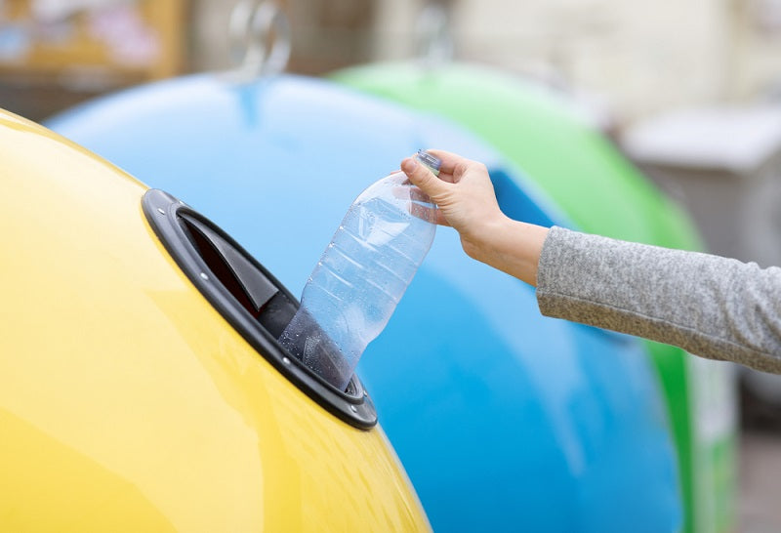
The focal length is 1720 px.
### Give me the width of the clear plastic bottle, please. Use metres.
0.1 m.

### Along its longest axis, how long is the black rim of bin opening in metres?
0.3 m.

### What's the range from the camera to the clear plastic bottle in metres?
1.8 m.

